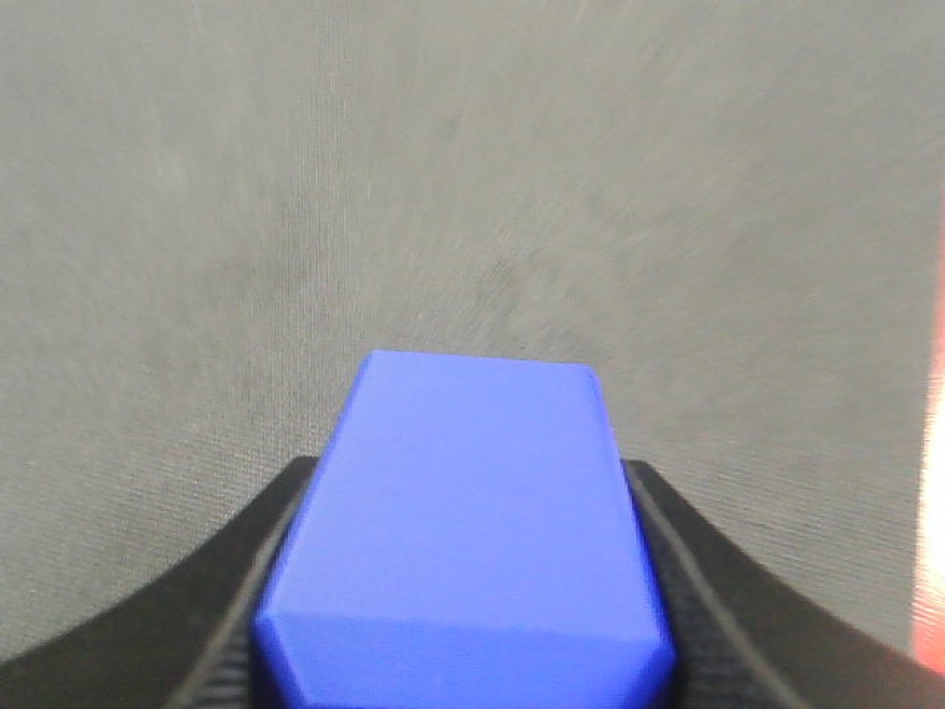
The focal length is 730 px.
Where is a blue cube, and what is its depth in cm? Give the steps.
Position in the image: (464, 562)
Endpoints: (290, 530), (640, 530)
Apparent size = 640 − 290 = 350 px
Actual size ≈ 4.5 cm
Depth = focal length × actual size ÷ apparent size = 730 × 4.5 ÷ 350 = 9.4 cm
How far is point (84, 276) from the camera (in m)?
0.341
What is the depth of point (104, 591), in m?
0.295
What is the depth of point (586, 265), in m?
0.336
